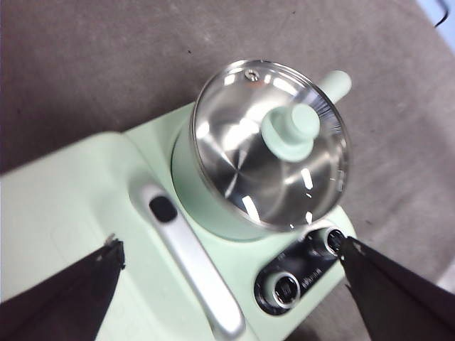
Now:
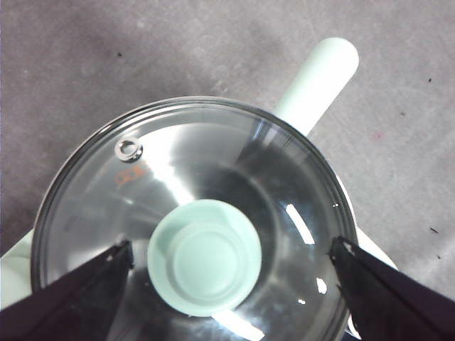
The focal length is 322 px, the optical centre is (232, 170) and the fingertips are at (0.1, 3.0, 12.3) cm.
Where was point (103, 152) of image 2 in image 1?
[237, 73]
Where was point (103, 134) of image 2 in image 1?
[236, 67]
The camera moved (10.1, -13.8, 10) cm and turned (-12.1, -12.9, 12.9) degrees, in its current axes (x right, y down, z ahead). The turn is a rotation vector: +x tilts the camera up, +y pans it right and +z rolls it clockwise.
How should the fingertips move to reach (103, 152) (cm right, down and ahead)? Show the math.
Same point in image 1: (237, 73)
Lens distortion: small
Without the rotation = (237, 73) rotated by (12.1, 12.9, -12.9) degrees = (282, -18)
Shift in x = 282 - 103 = 179 px
Pixels from centre = 282 - 232 = 50 px
Depth = (focal length * move right - pixels from centre * move ahead) / shift = (322 * 10.1 - 50 * 10) / 179 = (3252.2 - 500) / 179 = 2752.2 / 179 = 15.4 cm
Right of the camera = (x - centre x) * depth / focal length = (103 - 232) * 15.4 / 322 = -6.2 cm
Down from the camera = (y - centre y) * depth / focal length = (152 - 170) * 15.4 / 322 = -0.9 cm
From the fingertips = (right, down, depth) - fingertips = (-6.2, -0.9, 15.4) - (0.1, 3.0, 12.3) = (-6.3, -3.9, 3.1) cm
Between the fingers? no
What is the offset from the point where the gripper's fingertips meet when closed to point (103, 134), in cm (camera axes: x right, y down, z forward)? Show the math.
Same point in image 1: (236, 67)
Lens distortion: small
Without the rotation = (236, 67) rotated by (12.1, 12.9, -12.9) degrees = (279, -24)
Shift in x = 279 - 103 = 176 px
Pixels from centre = 279 - 232 = 47 px
Depth = (focal length * move right - pixels from centre * move ahead) / shift = (322 * 10.1 - 47 * 10) / 176 = (3252.2 - 470) / 176 = 2782.2 / 176 = 15.8 cm
Right of the camera = (x - centre x) * depth / focal length = (103 - 232) * 15.8 / 322 = -6.3 cm
Down from the camera = (y - centre y) * depth / focal length = (134 - 170) * 15.8 / 322 = -1.8 cm
From the fingertips = (right, down, depth) - fingertips = (-6.3, -1.8, 15.8) - (0.1, 3.0, 12.3) = (-6.4, -4.8, 3.5) cm
Between the fingers? no
